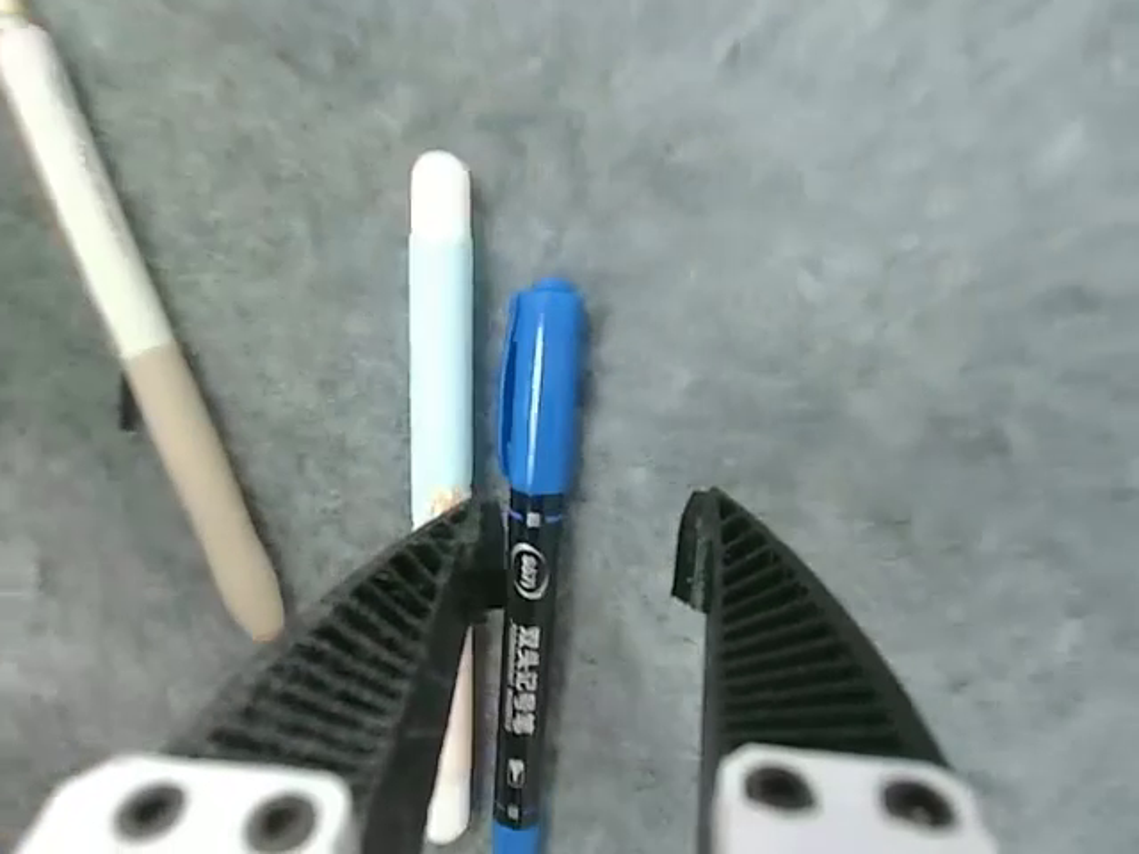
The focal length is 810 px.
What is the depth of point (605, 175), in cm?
15.6
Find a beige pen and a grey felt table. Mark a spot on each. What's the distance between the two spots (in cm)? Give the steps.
Beige pen: pixel (143, 374), depth ≈ 15.9 cm
Grey felt table: pixel (926, 214), depth ≈ 15.2 cm
Gap in the image plane ≈ 15.3 cm
Depth gap = 15.9 − 15.2 = 0.7 cm
Straight-line distance = √(gap in the image plane² + depth gap²) = √(15.3² + 0.7²) = 15.3 cm
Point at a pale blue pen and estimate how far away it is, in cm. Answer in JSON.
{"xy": [442, 319], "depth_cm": 15.3}
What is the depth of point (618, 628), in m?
0.172
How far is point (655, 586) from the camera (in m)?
0.169
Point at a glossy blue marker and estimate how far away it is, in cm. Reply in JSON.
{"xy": [534, 401], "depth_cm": 15.3}
